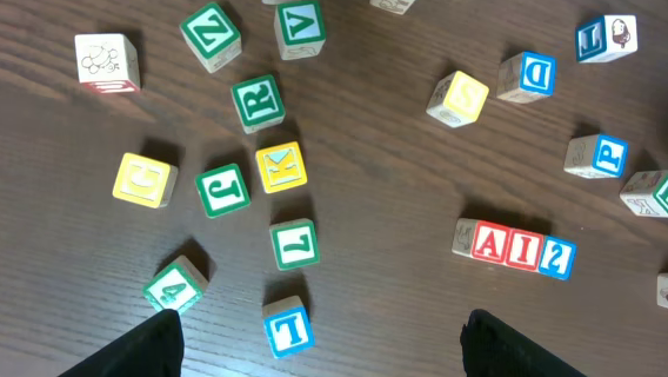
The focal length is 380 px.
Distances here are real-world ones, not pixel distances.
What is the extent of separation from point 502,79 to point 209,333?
31.2cm

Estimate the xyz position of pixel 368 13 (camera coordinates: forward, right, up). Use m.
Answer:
(0.310, 0.027, 0.140)

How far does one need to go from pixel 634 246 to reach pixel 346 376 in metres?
0.29

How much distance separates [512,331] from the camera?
81 millimetres

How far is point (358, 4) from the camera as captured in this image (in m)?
0.31

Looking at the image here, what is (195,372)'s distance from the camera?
0.910ft

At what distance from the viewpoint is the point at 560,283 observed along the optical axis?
34.3 centimetres

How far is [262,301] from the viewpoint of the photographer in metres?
0.29

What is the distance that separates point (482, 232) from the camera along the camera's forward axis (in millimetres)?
295

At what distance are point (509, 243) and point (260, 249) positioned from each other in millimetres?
192

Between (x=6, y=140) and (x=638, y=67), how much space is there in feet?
1.73

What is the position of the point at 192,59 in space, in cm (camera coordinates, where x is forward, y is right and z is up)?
(28.1, -10.5, 9.5)

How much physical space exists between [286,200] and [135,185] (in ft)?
0.35

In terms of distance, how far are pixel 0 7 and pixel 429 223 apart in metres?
0.35

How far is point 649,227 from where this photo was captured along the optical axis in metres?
0.36

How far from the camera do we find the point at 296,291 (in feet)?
0.96

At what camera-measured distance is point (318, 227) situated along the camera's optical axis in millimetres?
298

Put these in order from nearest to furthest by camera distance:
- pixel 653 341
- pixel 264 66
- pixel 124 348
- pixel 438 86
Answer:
pixel 124 348, pixel 264 66, pixel 438 86, pixel 653 341

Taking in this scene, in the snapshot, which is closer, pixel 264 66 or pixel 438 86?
pixel 264 66

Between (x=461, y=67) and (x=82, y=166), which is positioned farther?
(x=461, y=67)

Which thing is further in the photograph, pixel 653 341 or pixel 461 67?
pixel 653 341

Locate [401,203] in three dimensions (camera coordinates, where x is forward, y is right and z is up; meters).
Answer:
(0.313, 0.055, -0.012)

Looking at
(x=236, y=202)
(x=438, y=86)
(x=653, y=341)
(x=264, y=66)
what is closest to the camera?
(x=236, y=202)
